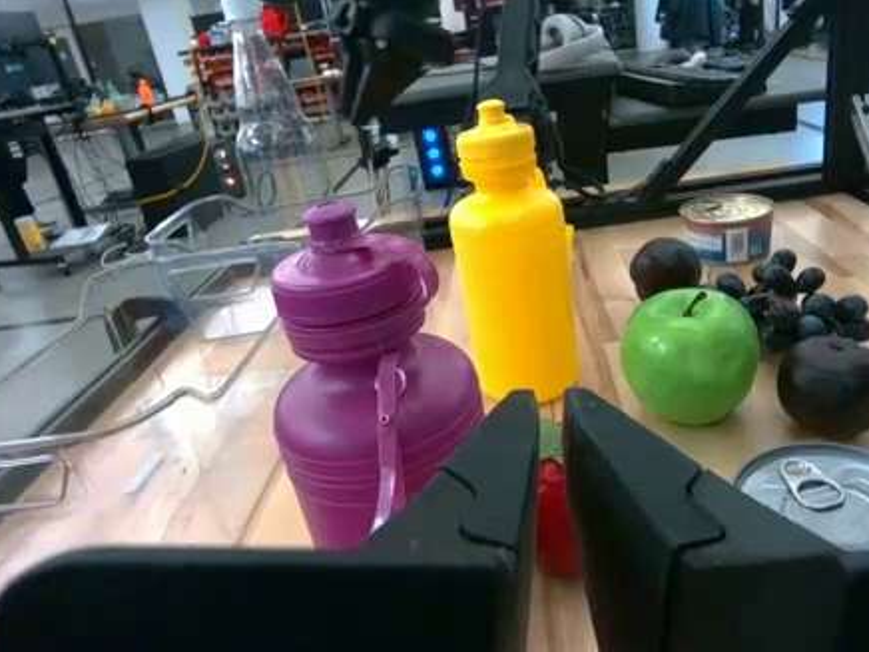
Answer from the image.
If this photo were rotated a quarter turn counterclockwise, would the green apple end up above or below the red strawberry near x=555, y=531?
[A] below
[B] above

[B]

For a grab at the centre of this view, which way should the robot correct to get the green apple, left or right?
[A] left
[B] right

[B]

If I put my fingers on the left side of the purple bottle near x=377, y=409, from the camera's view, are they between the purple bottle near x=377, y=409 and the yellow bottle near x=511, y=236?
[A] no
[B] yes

[A]

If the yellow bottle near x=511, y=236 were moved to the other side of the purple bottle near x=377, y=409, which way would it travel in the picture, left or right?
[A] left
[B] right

[A]

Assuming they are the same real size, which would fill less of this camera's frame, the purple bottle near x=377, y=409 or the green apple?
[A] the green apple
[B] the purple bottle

[A]

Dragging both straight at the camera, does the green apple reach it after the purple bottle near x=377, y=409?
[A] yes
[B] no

[A]

